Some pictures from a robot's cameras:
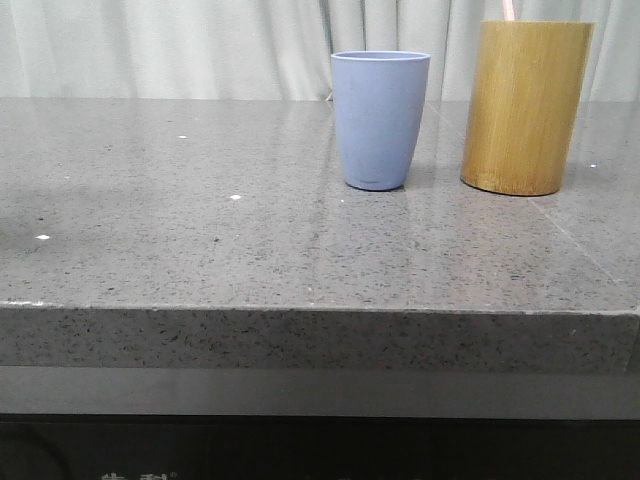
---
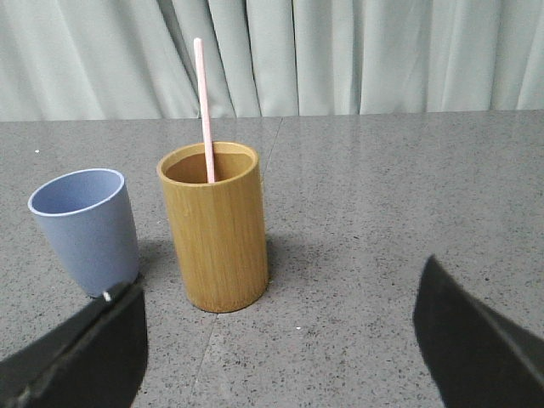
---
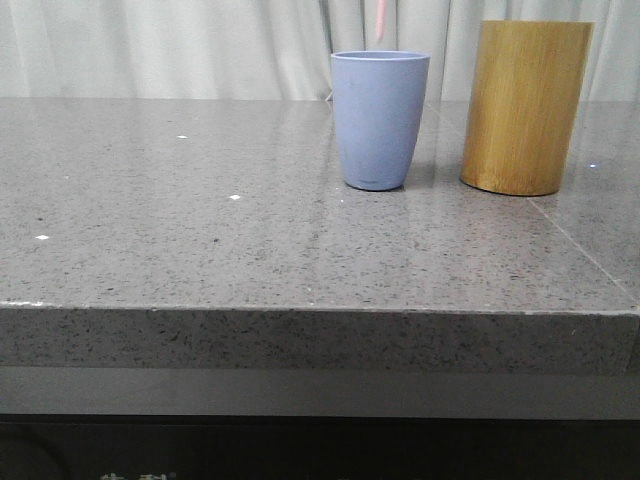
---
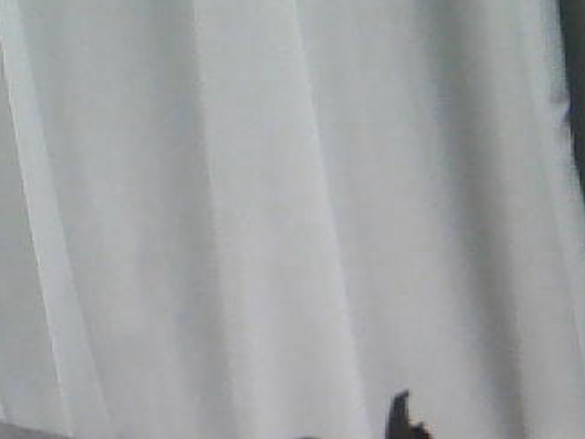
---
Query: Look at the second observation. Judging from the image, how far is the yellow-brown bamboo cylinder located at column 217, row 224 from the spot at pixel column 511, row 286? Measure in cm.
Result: It comes to 26.4 cm.
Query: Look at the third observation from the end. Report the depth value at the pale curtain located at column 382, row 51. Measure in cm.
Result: Close to 68.8 cm.
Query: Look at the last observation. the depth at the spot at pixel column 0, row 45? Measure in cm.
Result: The spot at pixel column 0, row 45 sits about 76.0 cm away.
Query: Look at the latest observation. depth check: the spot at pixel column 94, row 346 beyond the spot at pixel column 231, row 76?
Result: Yes
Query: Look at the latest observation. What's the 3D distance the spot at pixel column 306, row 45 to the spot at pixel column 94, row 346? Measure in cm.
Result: Approximately 34.6 cm.
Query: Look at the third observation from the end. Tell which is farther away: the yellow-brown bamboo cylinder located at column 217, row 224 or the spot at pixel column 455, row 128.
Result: The spot at pixel column 455, row 128 is the more distant one.
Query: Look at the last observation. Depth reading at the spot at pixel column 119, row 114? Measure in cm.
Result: It's roughly 69.4 cm from the lens.
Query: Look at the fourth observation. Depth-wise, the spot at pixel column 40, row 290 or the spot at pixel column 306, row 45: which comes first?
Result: Going with the spot at pixel column 306, row 45.
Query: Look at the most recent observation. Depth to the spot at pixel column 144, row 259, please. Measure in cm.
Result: The spot at pixel column 144, row 259 sits about 71.8 cm away.
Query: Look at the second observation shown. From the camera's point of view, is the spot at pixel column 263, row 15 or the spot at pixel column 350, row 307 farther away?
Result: The farther one is the spot at pixel column 263, row 15.
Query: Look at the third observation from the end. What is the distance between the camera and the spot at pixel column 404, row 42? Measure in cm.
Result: Roughly 68.1 cm.
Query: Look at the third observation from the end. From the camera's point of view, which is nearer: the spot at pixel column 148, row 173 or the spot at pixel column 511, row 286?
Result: The spot at pixel column 511, row 286.
